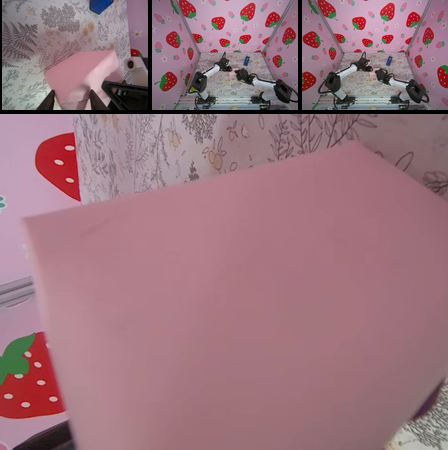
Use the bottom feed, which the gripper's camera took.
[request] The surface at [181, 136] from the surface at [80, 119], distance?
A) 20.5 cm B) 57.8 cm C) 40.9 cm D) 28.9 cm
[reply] D
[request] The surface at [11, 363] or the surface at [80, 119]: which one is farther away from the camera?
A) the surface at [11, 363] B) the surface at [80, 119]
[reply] A
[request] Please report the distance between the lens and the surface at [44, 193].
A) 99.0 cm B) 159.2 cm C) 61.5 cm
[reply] C
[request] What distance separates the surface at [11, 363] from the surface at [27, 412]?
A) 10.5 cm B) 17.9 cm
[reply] A
